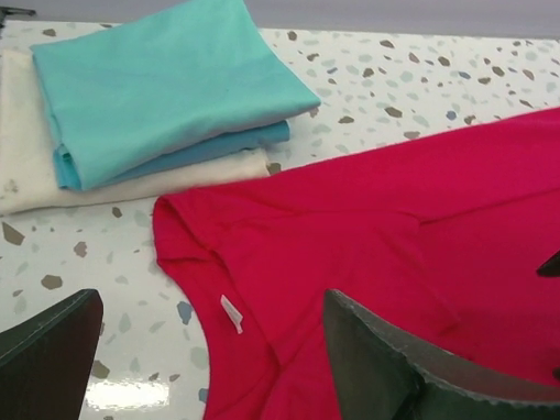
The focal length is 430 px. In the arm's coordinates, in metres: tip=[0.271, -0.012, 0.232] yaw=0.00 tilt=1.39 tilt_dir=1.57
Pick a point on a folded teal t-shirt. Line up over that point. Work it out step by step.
Folded teal t-shirt: at (162, 76)
Going straight down, the gripper lands at: (213, 403)
Gap right in the image ≈ -0.057 m
Gap up in the image ≈ 0.285 m
Image right, in the arm's axes = (cos(yaw), sin(yaw)) = (cos(0.00), sin(0.00)) = (1.000, 0.000)
Image up, in the arm's axes = (-sin(yaw), cos(yaw)) = (0.000, 1.000)
Move = gap right × image right + gap up × image up = -0.057 × (1.000, 0.000) + 0.285 × (0.000, 1.000) = (-0.057, 0.285) m
Target = tip + move = (0.271, -0.012) + (-0.057, 0.285) = (0.214, 0.273) m
Distance to move = √((-0.057)² + 0.285²) = 0.291 m
Lined up already (within 0.02 m)? 0.291 ≥ 0.02, so no
